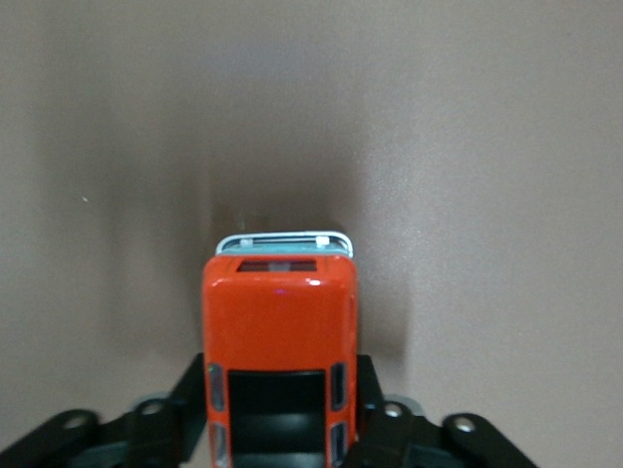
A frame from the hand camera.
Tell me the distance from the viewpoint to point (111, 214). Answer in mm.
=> Roughly 153mm from the viewpoint.
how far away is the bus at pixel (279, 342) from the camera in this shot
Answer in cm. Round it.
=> 11cm, roughly.
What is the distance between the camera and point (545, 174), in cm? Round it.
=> Depth: 15cm.
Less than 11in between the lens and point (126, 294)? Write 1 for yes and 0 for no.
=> 1
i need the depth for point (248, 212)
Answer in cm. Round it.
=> I'd estimate 15cm.
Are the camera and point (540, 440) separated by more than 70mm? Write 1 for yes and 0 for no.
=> 1
